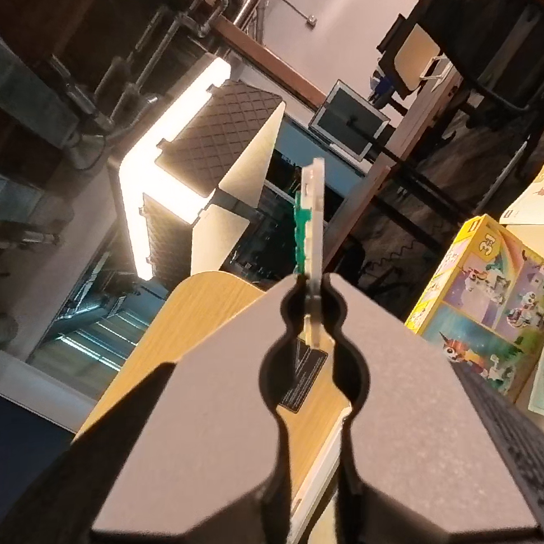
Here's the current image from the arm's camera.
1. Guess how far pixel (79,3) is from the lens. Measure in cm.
roughly 402.7 cm
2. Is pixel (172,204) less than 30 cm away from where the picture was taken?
no
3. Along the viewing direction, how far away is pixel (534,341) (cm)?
roughly 47.1 cm
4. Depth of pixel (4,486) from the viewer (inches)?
roughly 62.6 in
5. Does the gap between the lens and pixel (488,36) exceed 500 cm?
no
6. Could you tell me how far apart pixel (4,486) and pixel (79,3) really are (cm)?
roughly 376.5 cm
